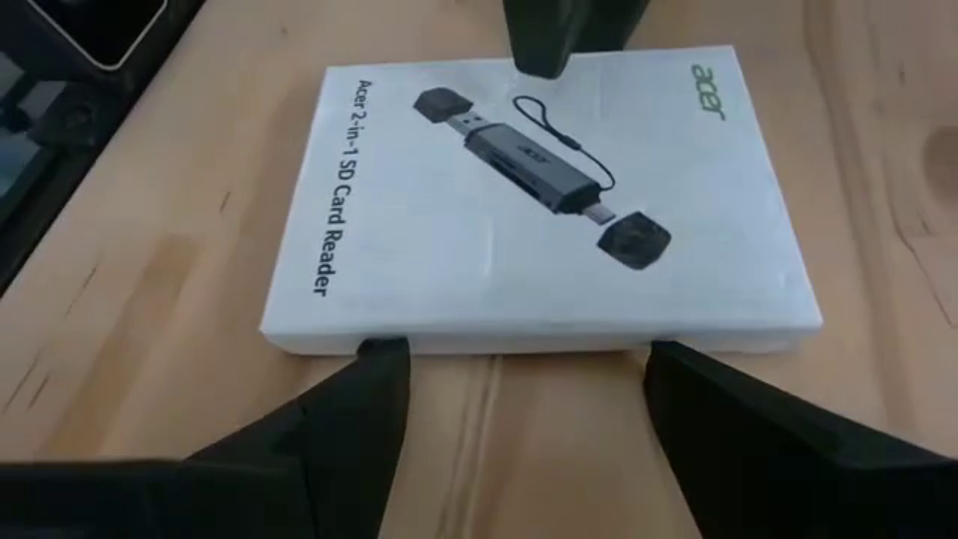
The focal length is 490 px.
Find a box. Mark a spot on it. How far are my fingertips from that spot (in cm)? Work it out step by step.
Where the fingertips would meet: pixel (535, 352), depth ≈ 10.9 cm
Box: pixel (524, 333), depth ≈ 10.1 cm
Forward = object depth - fingertip depth = 10.1 - 10.9 = -0.8 cm
Right of the fingertips ≈ -0.3 cm
Down from the fingertips ≈ -0.5 cm
Total distance = √(forward² + right² + down²) = √((-0.8)² + (-0.3)² + (-0.5)²) = 1.0 cm
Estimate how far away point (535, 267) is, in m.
0.105
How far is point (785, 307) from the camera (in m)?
0.096
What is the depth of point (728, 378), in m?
0.082
